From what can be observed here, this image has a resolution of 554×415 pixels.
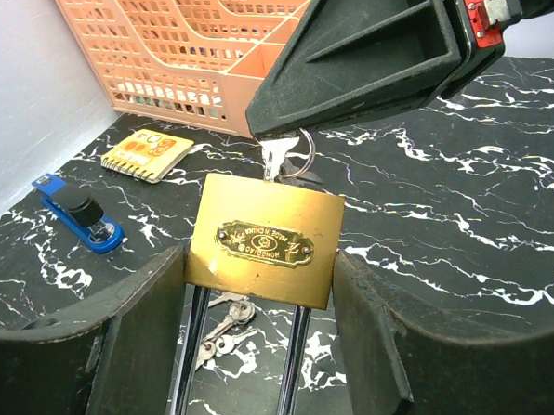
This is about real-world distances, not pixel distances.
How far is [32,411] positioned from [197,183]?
1.269 ft

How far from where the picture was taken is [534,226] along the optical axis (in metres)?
0.326

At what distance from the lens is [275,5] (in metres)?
0.594

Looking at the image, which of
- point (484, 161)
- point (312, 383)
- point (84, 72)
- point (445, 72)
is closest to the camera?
point (445, 72)

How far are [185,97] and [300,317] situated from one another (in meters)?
0.418

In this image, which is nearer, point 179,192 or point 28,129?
point 179,192

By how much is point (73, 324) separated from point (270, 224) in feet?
0.260

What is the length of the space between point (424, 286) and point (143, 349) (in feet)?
0.848

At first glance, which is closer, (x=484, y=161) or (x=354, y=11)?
(x=354, y=11)

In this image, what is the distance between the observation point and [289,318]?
29.6 centimetres

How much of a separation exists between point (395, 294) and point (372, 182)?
1.004ft

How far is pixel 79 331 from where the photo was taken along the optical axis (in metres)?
0.066

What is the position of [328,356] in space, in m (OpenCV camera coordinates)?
(0.038, 0.112, 0.271)

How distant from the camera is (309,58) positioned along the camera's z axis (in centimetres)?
14.7

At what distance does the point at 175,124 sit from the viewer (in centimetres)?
53.0

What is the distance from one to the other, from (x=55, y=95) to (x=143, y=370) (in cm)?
53.0

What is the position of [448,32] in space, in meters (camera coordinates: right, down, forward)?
(0.060, -0.061, 0.129)

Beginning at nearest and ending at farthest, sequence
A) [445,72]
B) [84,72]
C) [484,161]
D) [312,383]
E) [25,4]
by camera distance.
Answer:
[445,72], [312,383], [484,161], [25,4], [84,72]

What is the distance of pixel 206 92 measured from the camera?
1.508 ft

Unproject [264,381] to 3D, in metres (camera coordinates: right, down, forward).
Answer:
(-0.009, 0.128, 0.265)

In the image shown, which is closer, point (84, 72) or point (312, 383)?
point (312, 383)

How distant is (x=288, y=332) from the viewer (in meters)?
0.289

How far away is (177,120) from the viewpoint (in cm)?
52.9
